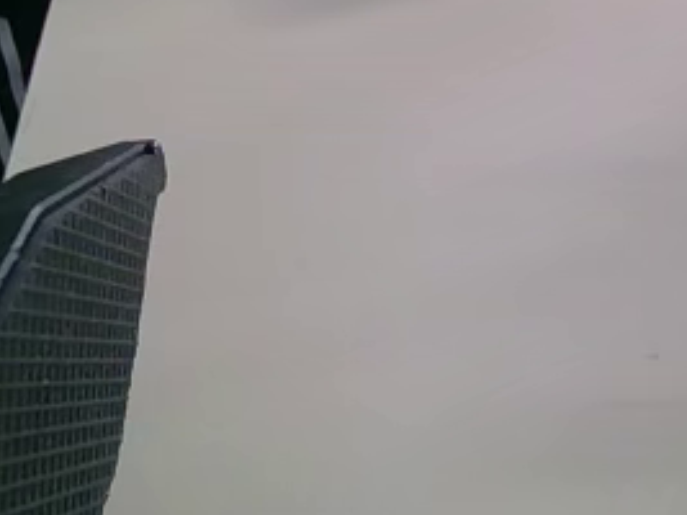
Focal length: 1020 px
In this picture, how far from the camera is pixel (662,390)?
=> 231 millimetres.
Which is nearer to the camera, would you say: pixel (88,160) or pixel (191,68)?
=> Pixel (88,160).
What's the depth of pixel (88,320) in this frame?
=> 84 millimetres.
How far apart, point to point, are pixel (662,390) and pixel (88,320)?
=> 175 millimetres.
